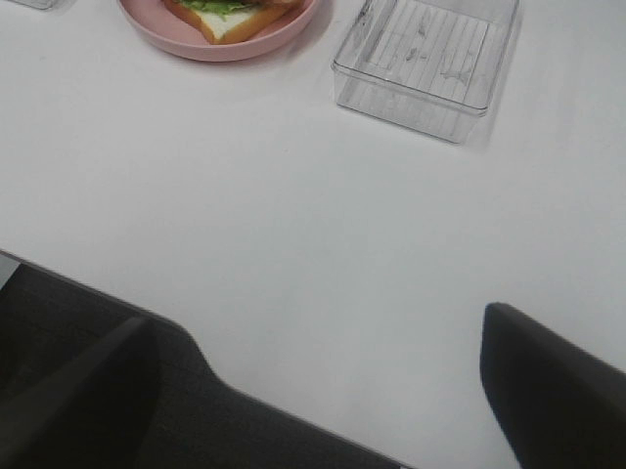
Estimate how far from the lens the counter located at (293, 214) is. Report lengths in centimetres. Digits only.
38.7
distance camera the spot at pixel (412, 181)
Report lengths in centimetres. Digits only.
40.8
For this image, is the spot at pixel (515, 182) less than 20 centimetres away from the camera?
no
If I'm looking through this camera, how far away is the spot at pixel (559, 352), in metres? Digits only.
0.093
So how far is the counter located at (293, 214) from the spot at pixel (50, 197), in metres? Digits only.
0.191
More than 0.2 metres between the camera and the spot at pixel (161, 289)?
yes
